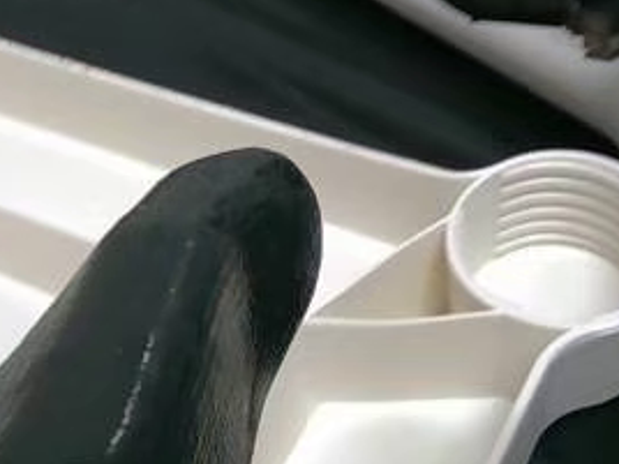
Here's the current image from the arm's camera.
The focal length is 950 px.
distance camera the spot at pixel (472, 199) 22.1 centimetres
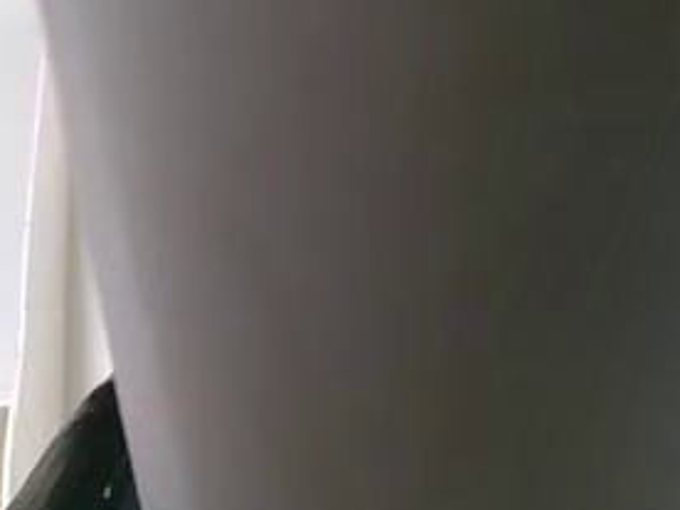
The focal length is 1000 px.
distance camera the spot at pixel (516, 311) 5.0 centimetres
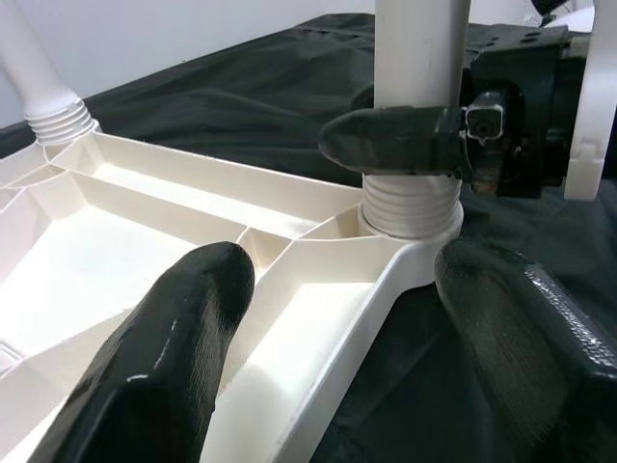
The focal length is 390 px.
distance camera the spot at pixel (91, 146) 31.9 centimetres
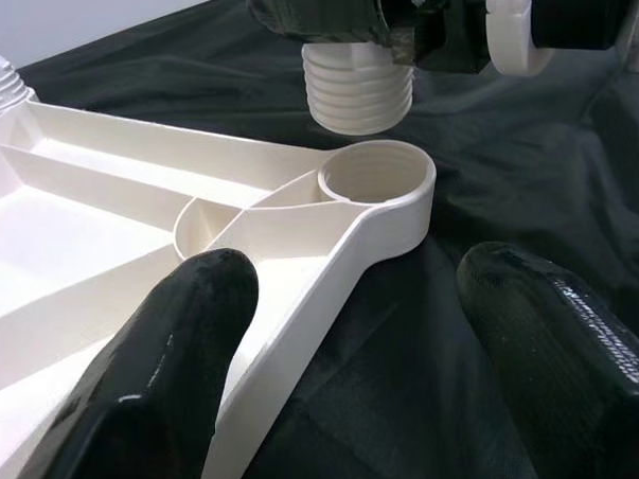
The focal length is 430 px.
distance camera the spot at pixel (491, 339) 8.4 centimetres
